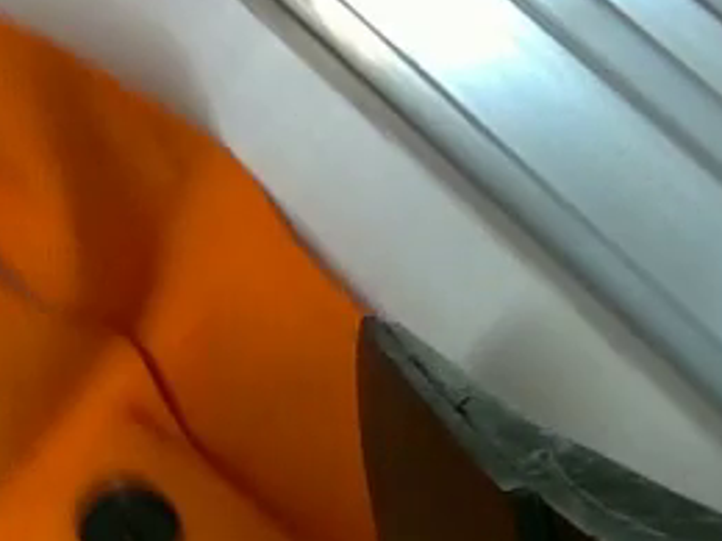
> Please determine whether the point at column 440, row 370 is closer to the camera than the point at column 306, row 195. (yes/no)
Yes
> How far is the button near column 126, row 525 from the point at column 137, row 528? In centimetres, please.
0.2 cm or so.
